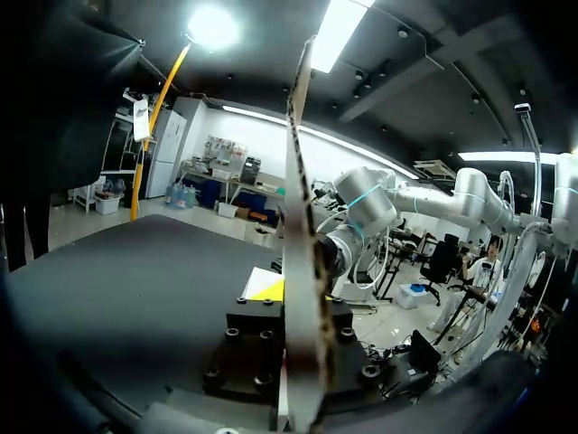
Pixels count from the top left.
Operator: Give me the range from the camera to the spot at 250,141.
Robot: 15 feet
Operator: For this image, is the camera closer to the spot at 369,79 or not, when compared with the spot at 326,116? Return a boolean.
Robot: true
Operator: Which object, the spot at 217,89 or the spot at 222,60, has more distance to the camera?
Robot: the spot at 217,89
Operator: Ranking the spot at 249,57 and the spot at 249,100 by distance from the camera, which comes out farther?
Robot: the spot at 249,100
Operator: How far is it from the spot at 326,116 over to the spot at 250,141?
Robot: 7 feet
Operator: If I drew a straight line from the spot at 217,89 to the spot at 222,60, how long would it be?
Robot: 4 feet
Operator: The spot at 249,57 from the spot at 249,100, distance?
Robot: 5 feet
